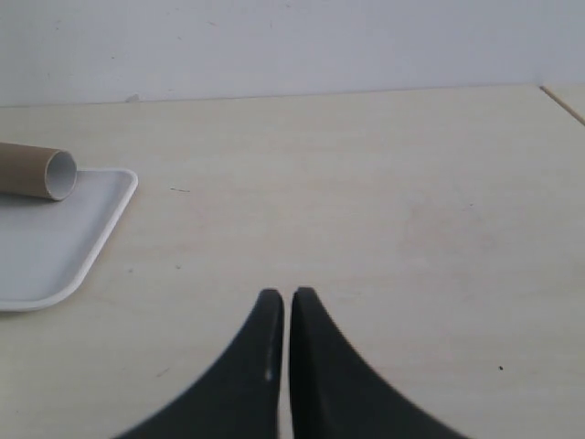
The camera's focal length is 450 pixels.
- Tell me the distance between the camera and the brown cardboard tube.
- approx. 44 cm
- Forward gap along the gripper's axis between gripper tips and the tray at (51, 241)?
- approx. 28 cm
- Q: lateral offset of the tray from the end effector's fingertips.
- 21 cm left
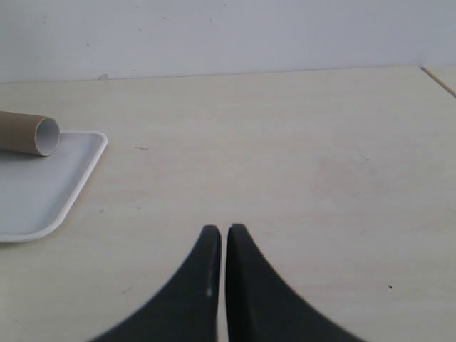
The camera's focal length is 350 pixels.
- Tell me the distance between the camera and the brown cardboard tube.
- approx. 44 cm
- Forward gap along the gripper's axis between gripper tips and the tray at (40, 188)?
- approx. 28 cm
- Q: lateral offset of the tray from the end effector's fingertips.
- 21 cm left
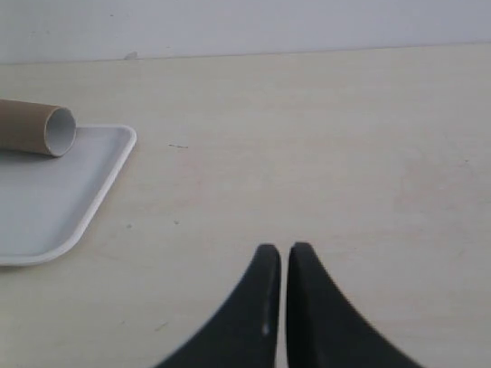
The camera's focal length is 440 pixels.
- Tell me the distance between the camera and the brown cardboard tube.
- approx. 44 cm
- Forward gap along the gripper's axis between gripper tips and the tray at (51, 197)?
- approx. 28 cm
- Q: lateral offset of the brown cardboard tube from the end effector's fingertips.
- 25 cm left
